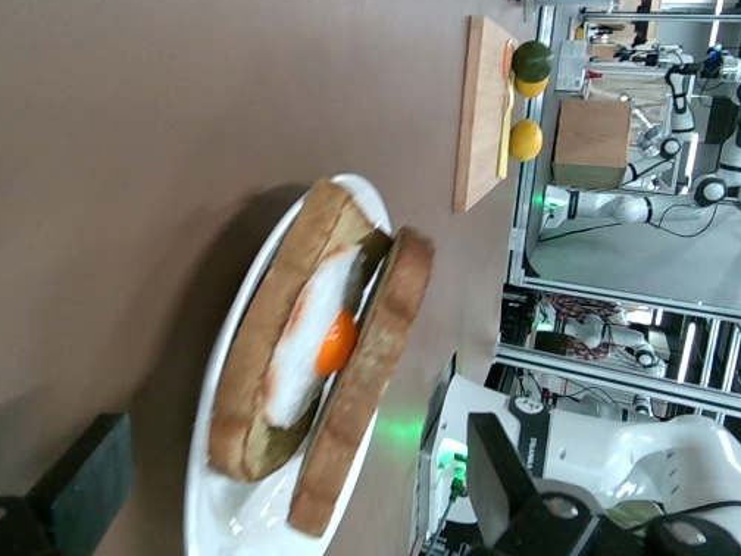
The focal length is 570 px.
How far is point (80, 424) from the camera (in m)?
0.185
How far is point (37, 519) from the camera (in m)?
0.106
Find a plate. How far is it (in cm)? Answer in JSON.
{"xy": [234, 518], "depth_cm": 25.5}
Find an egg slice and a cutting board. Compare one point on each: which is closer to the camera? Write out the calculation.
Egg slice: at (319, 336), depth ≈ 24.6 cm
Cutting board: at (480, 162), depth ≈ 77.2 cm
Comparison: 24.6 < 77.2
Answer: egg slice
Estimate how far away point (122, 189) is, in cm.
19.1
